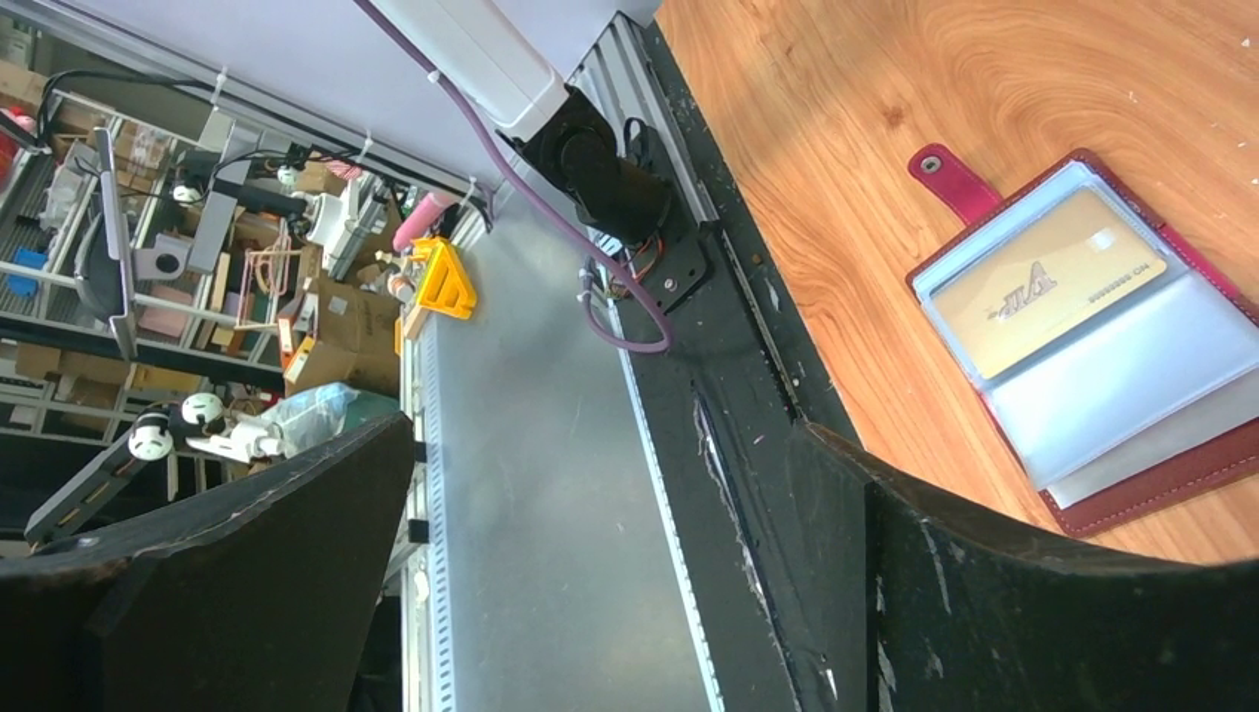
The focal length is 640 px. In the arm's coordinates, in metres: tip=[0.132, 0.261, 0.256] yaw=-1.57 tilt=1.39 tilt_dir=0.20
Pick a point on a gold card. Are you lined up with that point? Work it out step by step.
Gold card: pixel (1077, 260)
Spot straight below the gripper: (1003, 531)
Gap right in the image ~ 0.063 m
Gap up in the image ~ 0.113 m
Image right, in the arm's axes = (cos(yaw), sin(yaw)) = (cos(-1.57), sin(-1.57)) = (0.001, -1.000)
Image up, in the arm's axes = (-sin(yaw), cos(yaw)) = (1.000, 0.001)
Move = gap right * image right + gap up * image up = 0.063 * (0.001, -1.000) + 0.113 * (1.000, 0.001) = (0.113, -0.063) m
Target = tip + move = (0.132, 0.261) + (0.113, -0.063) = (0.245, 0.198) m
Distance to move = sqrt(0.113**2 + (-0.063)**2) = 0.129 m
Lined up (within 0.02 m)? 0.129 >= 0.02, so no
